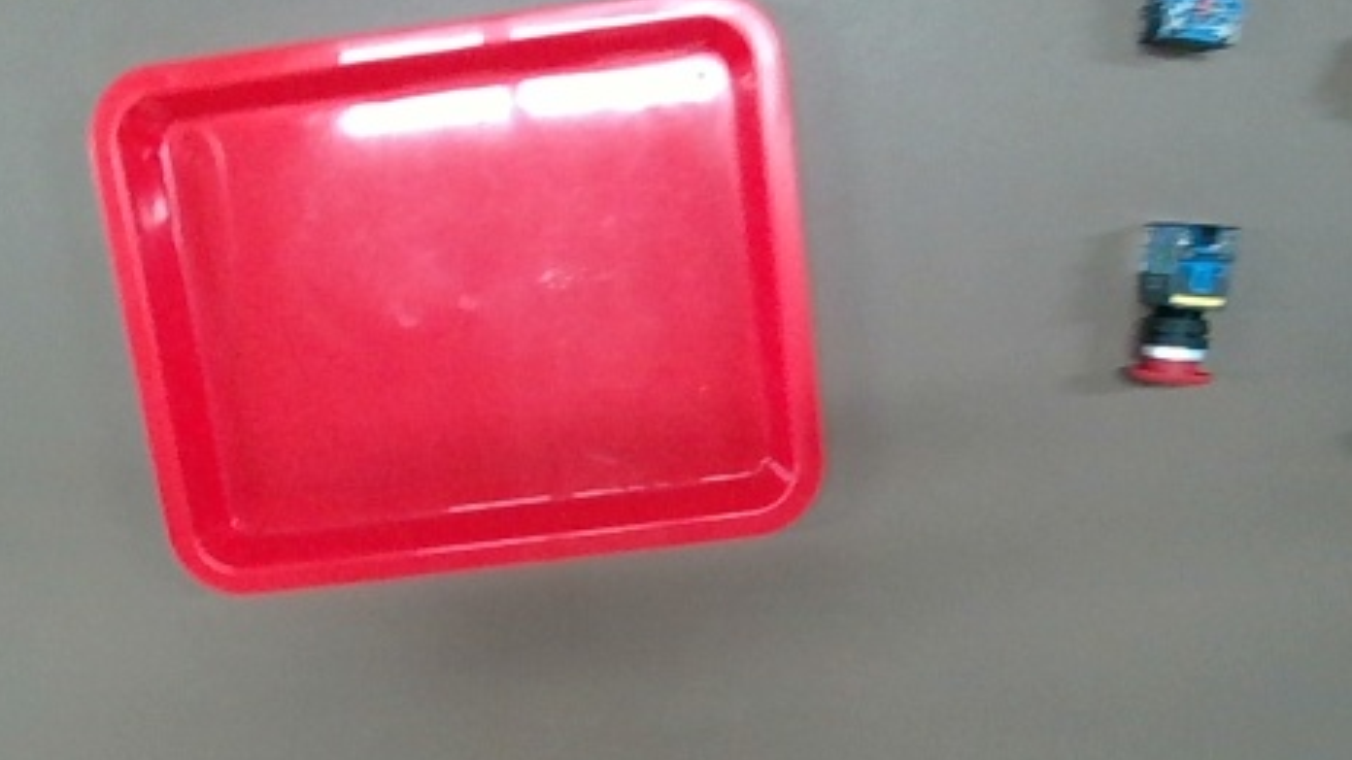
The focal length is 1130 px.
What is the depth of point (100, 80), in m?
0.55
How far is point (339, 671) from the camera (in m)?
0.61
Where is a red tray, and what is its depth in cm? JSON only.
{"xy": [458, 283], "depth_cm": 56.6}
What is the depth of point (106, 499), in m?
0.59
